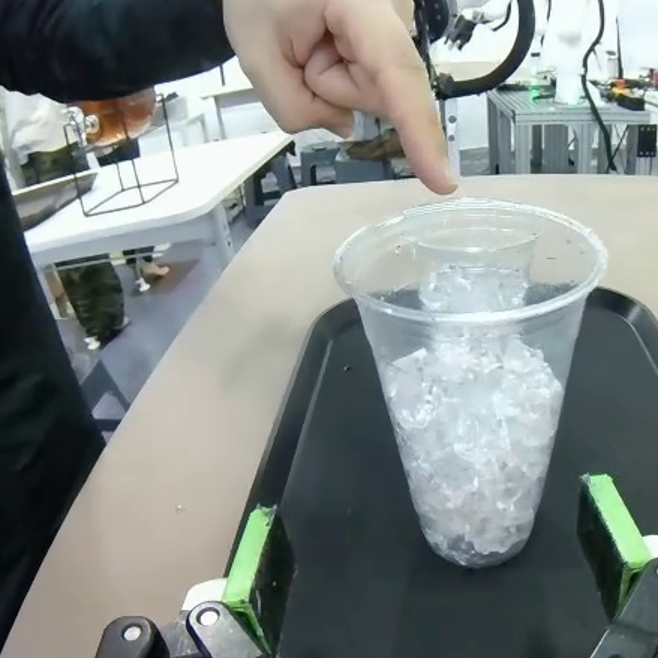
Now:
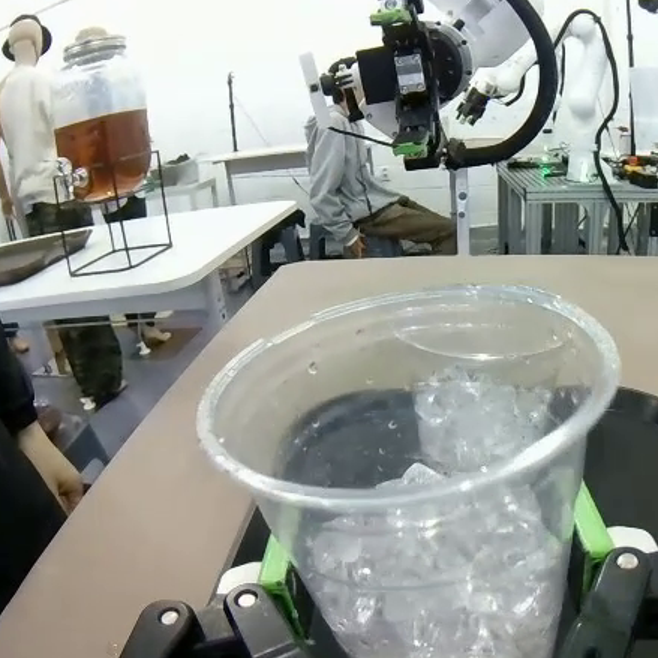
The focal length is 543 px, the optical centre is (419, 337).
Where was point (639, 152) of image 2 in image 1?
[626, 75]
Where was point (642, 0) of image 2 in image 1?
out of view
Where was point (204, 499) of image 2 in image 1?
[244, 387]
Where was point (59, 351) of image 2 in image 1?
[59, 295]
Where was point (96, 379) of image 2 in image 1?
[99, 319]
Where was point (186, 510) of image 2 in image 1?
[230, 397]
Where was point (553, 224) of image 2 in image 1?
[543, 144]
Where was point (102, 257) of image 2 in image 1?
[113, 196]
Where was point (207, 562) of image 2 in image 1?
[253, 434]
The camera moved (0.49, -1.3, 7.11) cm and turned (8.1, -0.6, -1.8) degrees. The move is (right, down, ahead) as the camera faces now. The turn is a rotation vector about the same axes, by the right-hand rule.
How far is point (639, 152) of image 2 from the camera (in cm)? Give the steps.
Match in image 1: (626, 75)
Lens distortion: too large to triangulate
Estimated depth ≈ 229.7 cm
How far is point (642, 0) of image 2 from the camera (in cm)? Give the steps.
Match in image 1: out of view, so can't triangulate
Estimated depth ≈ 220.1 cm
